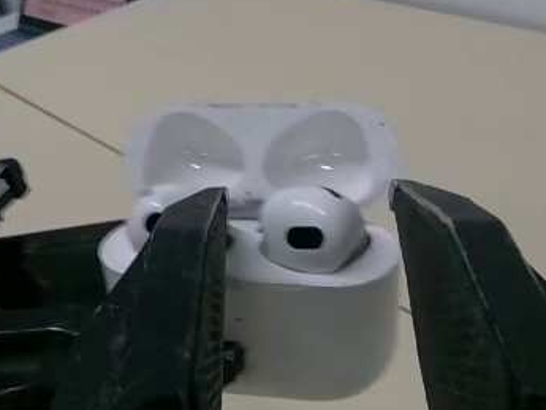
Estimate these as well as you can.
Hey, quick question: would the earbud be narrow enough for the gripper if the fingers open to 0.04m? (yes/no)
yes
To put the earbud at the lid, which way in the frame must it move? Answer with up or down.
up
